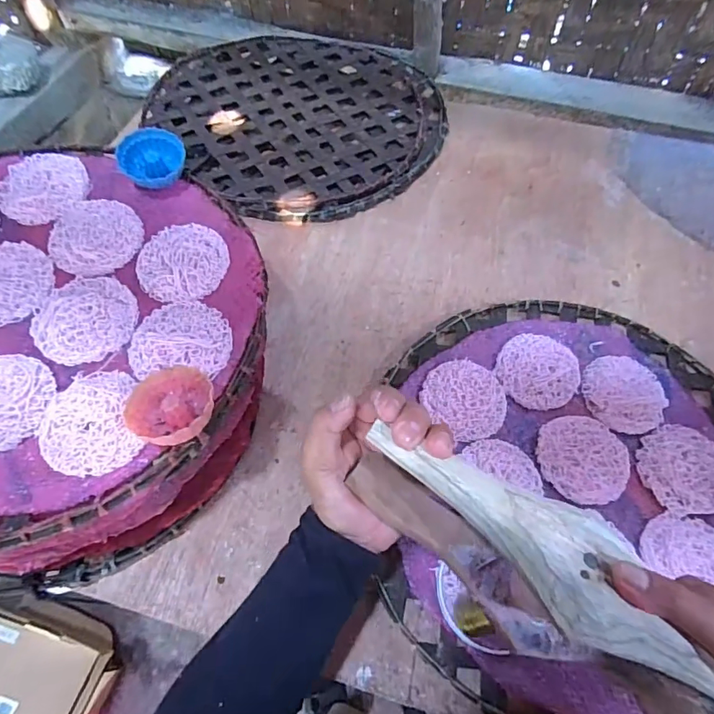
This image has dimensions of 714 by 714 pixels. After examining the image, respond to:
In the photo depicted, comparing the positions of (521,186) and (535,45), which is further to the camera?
(535,45)

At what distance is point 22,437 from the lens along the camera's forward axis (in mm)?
335

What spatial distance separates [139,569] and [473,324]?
1.265 feet

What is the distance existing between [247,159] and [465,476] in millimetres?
509

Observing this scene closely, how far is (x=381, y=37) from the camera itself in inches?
31.01

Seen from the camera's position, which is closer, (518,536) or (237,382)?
(518,536)

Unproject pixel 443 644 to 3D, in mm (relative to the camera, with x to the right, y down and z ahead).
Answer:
(67, 223, 364)

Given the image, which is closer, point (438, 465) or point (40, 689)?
point (438, 465)

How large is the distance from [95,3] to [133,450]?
2.828ft

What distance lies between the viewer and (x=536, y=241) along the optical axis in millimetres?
561

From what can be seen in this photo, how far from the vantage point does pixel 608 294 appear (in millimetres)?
528

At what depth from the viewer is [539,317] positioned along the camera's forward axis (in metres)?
0.508

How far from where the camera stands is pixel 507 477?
42.2 centimetres

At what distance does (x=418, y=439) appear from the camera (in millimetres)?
267

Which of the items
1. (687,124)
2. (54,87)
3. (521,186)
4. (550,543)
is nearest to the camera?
(550,543)

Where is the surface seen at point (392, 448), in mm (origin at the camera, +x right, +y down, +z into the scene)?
(21, 53, 273)

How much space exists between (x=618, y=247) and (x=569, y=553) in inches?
17.18

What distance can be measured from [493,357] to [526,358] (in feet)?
0.108

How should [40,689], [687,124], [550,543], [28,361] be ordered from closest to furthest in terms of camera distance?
[550,543] → [28,361] → [687,124] → [40,689]

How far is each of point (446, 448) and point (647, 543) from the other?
26.2cm

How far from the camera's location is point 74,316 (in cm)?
37.8

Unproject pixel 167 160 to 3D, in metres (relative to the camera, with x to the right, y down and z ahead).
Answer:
(-0.181, -0.188, 0.448)

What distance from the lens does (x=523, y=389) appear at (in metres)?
0.464
